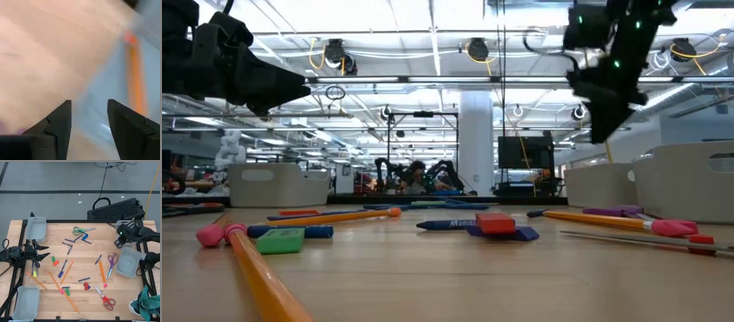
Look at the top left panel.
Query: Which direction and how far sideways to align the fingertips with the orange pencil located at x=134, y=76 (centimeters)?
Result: 9.1 right
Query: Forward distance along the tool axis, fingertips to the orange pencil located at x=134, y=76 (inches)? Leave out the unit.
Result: 5.4
